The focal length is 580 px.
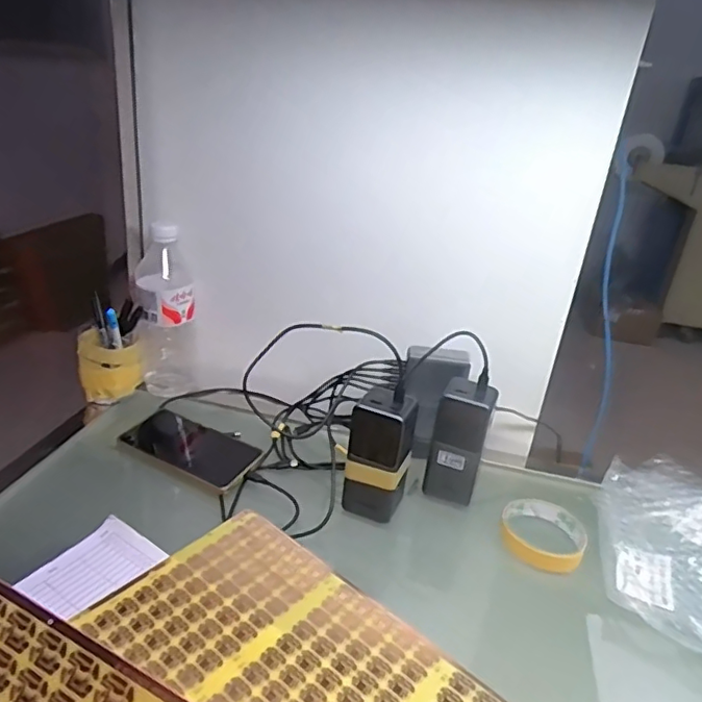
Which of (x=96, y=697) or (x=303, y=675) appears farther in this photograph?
(x=303, y=675)

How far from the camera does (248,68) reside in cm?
83.6

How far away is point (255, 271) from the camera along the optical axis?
106.9cm

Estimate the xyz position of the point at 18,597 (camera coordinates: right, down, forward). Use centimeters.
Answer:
(-16.0, 11.9, 27.9)

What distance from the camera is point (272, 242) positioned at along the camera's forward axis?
1.062 meters

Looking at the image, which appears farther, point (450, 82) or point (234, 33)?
point (450, 82)

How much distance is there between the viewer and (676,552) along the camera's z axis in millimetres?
544

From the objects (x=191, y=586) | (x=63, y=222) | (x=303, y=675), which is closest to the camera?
(x=303, y=675)

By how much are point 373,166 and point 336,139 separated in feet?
0.347

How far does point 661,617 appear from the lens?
48.4cm

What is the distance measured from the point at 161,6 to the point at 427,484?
61.4 centimetres

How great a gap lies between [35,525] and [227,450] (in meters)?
0.262

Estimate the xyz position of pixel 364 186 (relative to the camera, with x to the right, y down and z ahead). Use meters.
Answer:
(0.026, -0.322, 1.135)

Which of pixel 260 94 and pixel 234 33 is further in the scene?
pixel 260 94

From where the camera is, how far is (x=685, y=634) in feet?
1.551

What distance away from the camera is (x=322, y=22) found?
0.894m

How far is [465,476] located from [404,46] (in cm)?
77.3

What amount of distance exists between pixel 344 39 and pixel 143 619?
87.8 cm

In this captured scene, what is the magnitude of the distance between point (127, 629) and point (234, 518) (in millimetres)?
139

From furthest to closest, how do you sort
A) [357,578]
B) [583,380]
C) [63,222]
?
[583,380], [63,222], [357,578]

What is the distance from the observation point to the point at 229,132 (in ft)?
2.822

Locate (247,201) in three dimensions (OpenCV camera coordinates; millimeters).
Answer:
(-171, -246, 955)

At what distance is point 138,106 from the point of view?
2.167 ft
